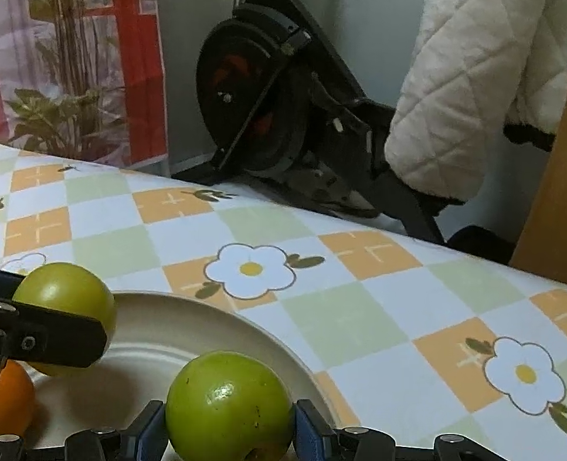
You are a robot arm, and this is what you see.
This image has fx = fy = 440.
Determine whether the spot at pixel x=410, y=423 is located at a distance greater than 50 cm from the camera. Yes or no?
No
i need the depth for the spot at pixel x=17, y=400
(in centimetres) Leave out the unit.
15
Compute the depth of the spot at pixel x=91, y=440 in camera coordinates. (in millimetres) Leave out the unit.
83
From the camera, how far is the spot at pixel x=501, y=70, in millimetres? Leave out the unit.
506
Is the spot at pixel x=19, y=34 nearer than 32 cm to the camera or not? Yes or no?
No
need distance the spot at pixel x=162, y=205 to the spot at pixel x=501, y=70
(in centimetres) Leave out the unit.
47
